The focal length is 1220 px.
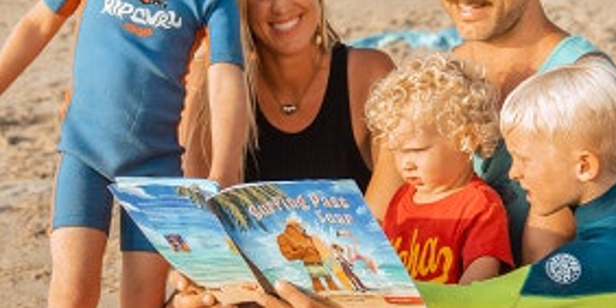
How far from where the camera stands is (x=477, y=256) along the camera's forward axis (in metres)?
2.68

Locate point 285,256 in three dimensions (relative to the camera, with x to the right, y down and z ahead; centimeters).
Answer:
(-4, 20, 239)

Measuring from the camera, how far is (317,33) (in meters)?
3.40

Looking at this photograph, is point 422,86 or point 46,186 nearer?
point 422,86

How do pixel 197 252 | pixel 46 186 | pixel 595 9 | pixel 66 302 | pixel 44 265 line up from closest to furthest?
pixel 197 252
pixel 66 302
pixel 44 265
pixel 46 186
pixel 595 9

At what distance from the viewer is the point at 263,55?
11.1ft

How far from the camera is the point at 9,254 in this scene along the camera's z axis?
5168 millimetres

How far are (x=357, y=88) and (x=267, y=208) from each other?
1120 mm

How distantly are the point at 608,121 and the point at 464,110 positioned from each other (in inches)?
15.1

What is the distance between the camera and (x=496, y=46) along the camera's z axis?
3316 millimetres

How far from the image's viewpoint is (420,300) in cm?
230

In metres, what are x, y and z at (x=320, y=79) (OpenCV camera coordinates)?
(0.03, -0.21, 3.38)

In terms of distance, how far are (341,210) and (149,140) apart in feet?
3.40

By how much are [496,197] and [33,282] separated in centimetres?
256

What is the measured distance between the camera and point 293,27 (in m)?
3.32

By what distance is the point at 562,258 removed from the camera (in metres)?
2.43

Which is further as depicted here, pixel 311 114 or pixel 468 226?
pixel 311 114

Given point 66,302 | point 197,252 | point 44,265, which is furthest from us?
point 44,265

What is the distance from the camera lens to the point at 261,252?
7.86ft

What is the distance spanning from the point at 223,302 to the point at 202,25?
0.79 meters

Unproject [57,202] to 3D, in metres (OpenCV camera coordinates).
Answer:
(-0.64, 0.12, 3.18)

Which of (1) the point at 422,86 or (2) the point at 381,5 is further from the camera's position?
(2) the point at 381,5

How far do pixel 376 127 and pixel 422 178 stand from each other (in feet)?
0.59
